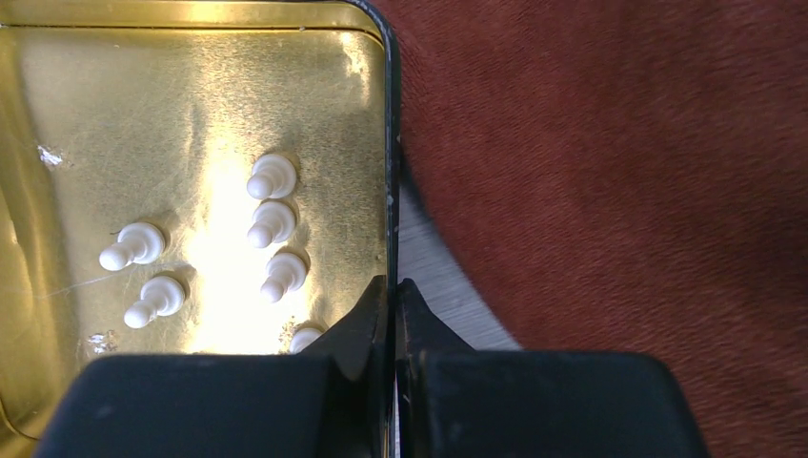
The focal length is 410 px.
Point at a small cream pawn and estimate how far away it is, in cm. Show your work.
Location: (161, 301)
Edges: (125, 314), (181, 286)
Span in the image = √((181 - 125)² + (314 - 286)²) = 63 px
Actual span ≈ 2.6 cm
Distance = focal length · actual span / span in the image = 410 · 2.6 / 63 = 16.9 cm
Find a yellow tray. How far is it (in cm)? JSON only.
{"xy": [158, 90], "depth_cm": 15.1}
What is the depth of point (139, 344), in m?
0.178
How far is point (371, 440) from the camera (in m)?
0.064
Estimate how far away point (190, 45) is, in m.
0.146
